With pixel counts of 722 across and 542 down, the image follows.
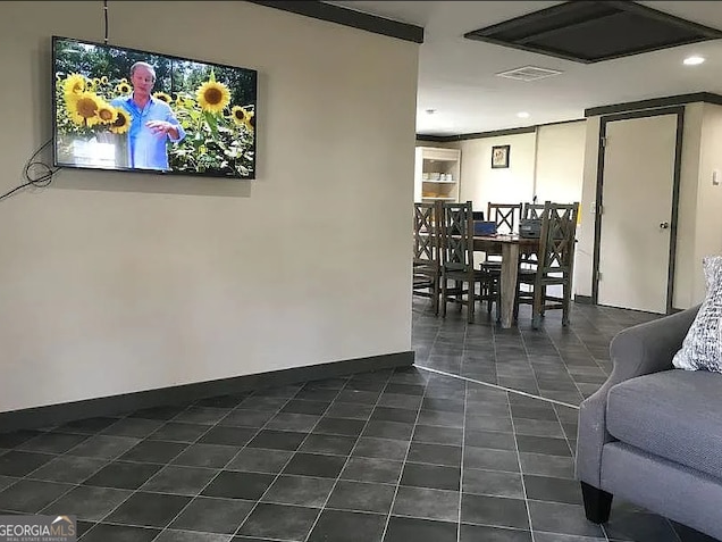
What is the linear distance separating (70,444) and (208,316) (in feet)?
2.91

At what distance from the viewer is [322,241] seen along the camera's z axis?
3.49m

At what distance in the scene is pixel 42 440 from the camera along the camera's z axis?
2.53 meters

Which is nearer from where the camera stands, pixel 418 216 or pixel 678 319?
pixel 678 319

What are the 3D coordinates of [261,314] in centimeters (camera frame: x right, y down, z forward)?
(-54, 24, 330)

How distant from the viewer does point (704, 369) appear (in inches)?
77.7

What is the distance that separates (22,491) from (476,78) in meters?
4.52

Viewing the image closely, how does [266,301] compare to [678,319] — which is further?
[266,301]

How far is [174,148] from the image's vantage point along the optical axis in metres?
2.67

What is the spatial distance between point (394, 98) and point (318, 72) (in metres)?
0.55

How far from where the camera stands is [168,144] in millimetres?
2641

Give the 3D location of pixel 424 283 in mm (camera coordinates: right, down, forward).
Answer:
(664, 132, 6353)

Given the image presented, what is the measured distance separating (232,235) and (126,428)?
107cm

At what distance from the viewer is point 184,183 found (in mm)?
2963

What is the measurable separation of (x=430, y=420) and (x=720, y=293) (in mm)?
1383

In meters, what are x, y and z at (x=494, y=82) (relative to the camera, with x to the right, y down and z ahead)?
(1.18, -1.67, 5.35)

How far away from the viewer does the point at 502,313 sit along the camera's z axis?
5.33m

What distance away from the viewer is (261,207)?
3249 mm

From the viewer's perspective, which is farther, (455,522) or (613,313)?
(613,313)

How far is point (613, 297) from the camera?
256 inches

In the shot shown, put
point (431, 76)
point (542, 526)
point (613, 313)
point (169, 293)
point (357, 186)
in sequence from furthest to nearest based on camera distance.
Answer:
point (613, 313), point (431, 76), point (357, 186), point (169, 293), point (542, 526)

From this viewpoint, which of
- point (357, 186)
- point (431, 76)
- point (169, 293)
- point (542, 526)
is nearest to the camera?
point (542, 526)

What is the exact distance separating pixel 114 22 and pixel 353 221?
2.82 metres
